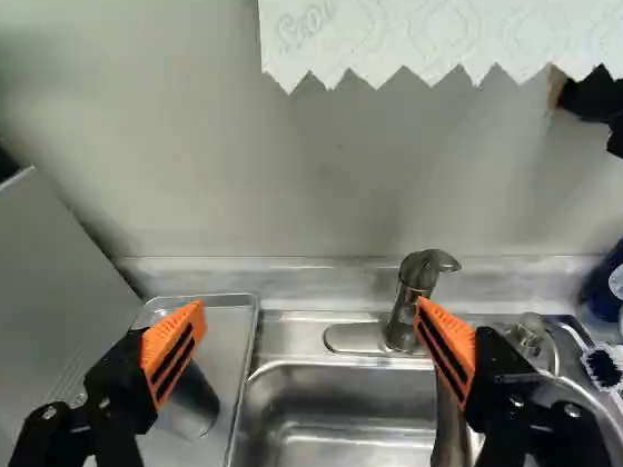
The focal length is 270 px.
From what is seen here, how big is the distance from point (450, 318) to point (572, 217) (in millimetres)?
421

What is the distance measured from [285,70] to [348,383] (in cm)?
46.8

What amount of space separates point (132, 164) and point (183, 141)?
94 millimetres

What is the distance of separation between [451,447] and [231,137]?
0.390 meters

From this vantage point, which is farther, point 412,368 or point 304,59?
point 412,368

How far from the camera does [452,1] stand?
11.9cm

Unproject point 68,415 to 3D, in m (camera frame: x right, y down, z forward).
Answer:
(-0.095, 0.071, 0.098)

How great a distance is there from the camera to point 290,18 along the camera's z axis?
0.407 feet

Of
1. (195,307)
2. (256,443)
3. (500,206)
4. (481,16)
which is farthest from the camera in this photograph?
(256,443)

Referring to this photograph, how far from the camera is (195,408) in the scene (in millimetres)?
323

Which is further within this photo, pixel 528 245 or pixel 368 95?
pixel 528 245

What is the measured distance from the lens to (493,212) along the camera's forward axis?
41.1 cm

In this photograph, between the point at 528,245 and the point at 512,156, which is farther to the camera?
the point at 528,245

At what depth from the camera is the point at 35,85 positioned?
1.065 ft

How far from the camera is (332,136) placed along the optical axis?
13.71 inches

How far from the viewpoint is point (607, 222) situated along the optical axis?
16.11 inches

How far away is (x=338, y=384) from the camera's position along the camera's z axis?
1.482 ft

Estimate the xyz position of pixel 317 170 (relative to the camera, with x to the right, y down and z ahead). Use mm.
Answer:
(8, -88, 381)

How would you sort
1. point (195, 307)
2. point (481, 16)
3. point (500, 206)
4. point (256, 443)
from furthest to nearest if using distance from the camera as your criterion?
point (256, 443) → point (500, 206) → point (195, 307) → point (481, 16)

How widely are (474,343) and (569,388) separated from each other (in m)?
0.433

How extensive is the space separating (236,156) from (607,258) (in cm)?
59.0

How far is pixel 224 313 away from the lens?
51.0cm

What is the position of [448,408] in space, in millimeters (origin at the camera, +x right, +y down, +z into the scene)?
(106, 135, 200)
